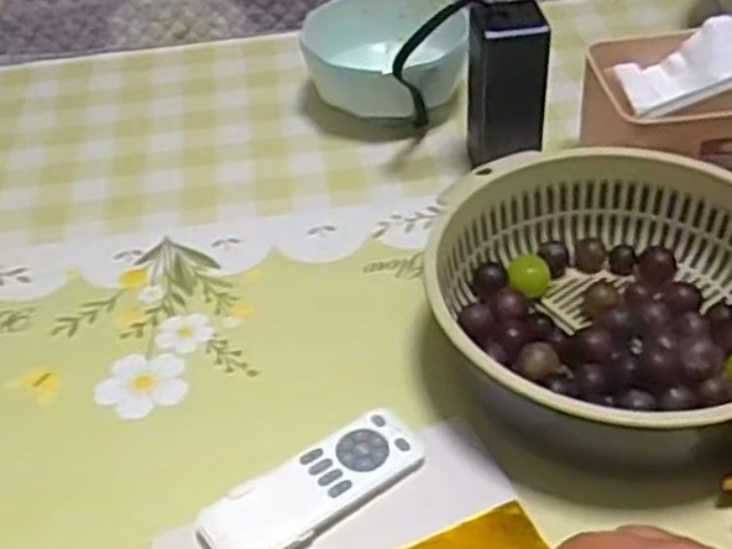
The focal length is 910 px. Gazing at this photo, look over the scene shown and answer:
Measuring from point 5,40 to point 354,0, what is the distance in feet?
2.379

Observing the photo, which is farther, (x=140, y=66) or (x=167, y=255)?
(x=140, y=66)

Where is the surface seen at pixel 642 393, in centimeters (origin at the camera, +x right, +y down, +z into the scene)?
(15.6, 6.7, 51.3)

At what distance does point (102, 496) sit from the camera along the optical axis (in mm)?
521

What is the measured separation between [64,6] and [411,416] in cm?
98.7

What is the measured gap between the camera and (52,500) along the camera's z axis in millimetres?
516

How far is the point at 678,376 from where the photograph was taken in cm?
51.0

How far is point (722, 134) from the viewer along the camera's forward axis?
61.2 centimetres

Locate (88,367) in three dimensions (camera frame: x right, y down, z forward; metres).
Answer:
(-0.179, 0.060, 0.590)

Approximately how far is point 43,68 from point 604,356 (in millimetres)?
632

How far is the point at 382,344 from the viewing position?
0.591m

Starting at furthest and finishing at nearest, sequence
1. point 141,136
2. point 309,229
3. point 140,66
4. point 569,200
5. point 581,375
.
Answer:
1. point 140,66
2. point 141,136
3. point 309,229
4. point 569,200
5. point 581,375

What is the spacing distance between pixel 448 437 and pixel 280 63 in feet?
1.510

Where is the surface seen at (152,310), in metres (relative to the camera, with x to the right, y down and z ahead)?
(-0.147, 0.025, 0.628)

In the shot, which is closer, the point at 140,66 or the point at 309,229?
the point at 309,229

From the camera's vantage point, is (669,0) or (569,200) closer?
(569,200)

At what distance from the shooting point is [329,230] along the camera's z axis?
0.686 meters

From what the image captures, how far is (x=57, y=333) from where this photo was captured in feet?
2.032

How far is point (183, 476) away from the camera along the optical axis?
534mm

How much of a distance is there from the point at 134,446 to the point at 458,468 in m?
0.193

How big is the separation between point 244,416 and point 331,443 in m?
0.073

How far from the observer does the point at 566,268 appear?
0.621m

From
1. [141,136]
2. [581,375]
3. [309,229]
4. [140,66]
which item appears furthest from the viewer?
[140,66]
